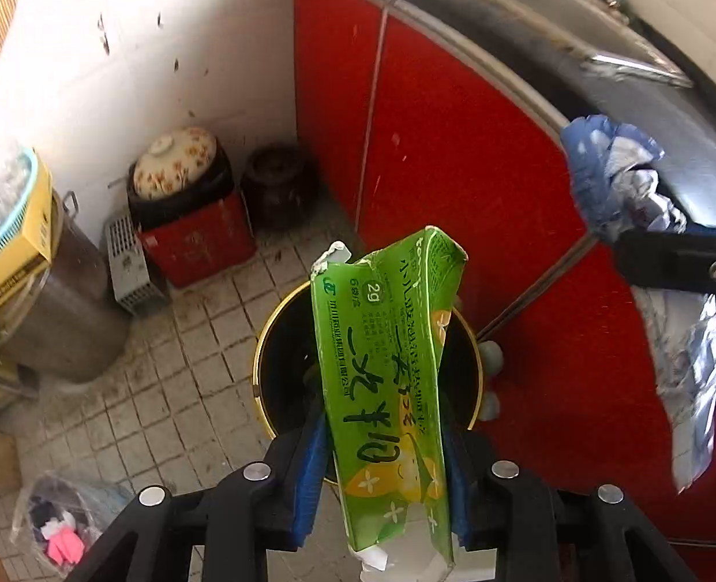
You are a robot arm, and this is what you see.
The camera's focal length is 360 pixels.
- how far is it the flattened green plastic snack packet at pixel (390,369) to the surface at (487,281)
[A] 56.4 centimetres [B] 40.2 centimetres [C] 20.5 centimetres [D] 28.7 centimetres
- [B]
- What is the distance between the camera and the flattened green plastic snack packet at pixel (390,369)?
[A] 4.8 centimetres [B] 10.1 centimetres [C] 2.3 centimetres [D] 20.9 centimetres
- [B]
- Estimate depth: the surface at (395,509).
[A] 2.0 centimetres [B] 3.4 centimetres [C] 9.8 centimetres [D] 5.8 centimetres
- [C]
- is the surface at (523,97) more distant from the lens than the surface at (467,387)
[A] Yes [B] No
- [B]
